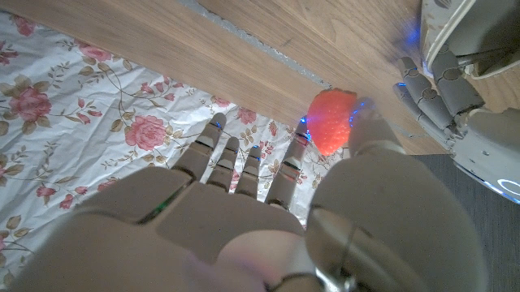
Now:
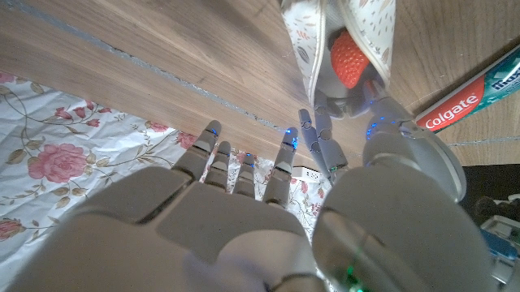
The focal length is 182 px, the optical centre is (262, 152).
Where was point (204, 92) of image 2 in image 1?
[283, 57]
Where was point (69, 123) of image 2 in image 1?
[151, 97]
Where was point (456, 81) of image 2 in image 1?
out of view
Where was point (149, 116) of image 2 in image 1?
[215, 90]
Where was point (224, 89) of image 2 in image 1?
[308, 52]
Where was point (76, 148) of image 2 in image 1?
[158, 120]
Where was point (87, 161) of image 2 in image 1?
[166, 132]
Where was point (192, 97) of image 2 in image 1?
[267, 65]
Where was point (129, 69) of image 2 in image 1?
[215, 35]
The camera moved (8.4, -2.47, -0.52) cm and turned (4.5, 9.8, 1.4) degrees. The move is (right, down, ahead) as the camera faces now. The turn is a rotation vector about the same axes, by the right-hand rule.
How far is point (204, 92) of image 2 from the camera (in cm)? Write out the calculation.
In image 1: (283, 57)
Lens distortion: small, but non-square pixels can throw off triangulation
Estimated depth ≈ 32.9 cm
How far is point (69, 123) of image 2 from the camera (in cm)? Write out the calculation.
In image 1: (151, 97)
Lens distortion: small
Corrected for the turn = (151, 97) rotated by (-4.5, -9.8, -1.4) degrees = (105, 110)
Shift in x = 105 − 69 = 36 px
Pixels from centre = 105 − 262 = -157 px
Depth = (focal length × move right − pixels from centre × move ahead) / shift = (182 × 8.4 − (-157) × (-0.52)) / 36 = (1528.8 − 81.64) / 36 = 1447.16 / 36 = 40.2 cm
